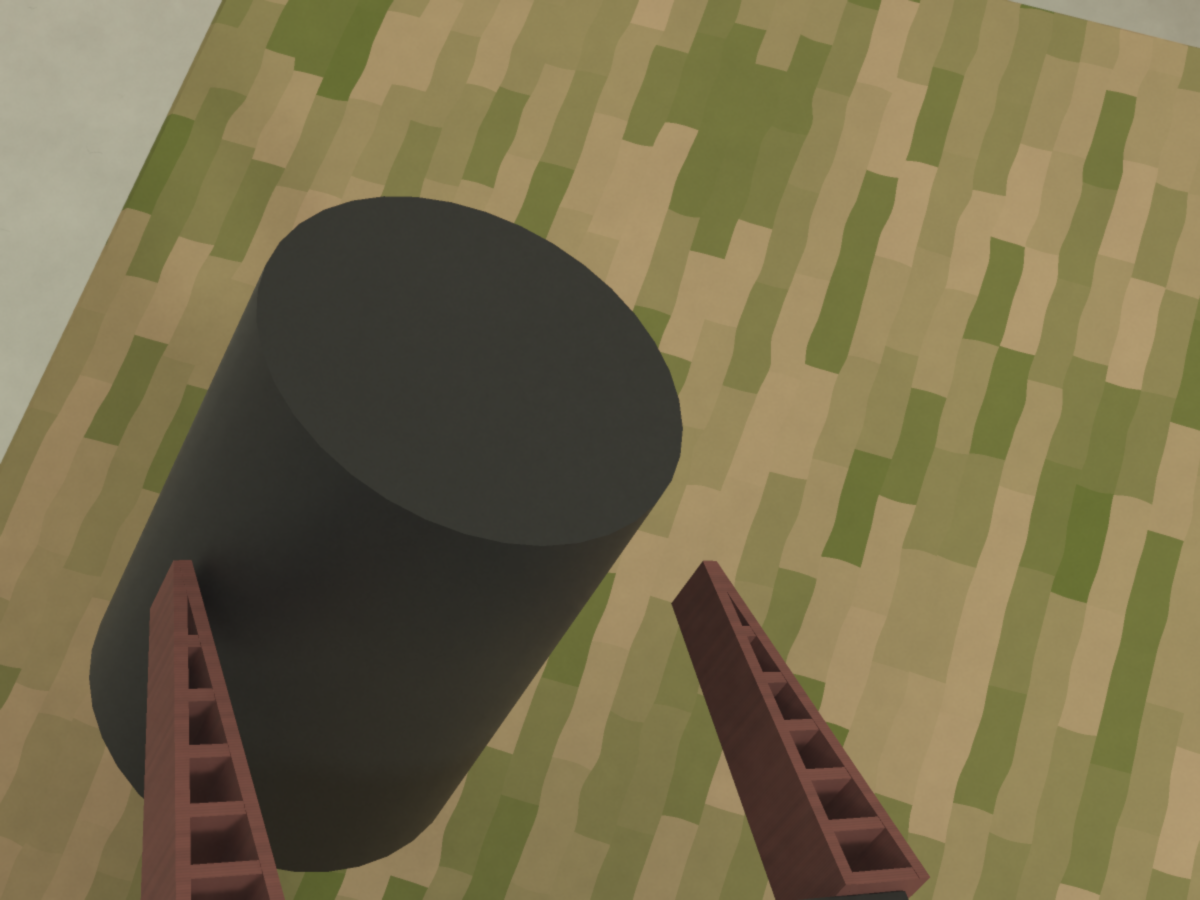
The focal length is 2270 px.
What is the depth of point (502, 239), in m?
0.408
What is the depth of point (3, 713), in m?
0.524
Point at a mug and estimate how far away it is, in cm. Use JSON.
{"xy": [394, 511], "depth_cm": 35.7}
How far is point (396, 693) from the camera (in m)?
0.388
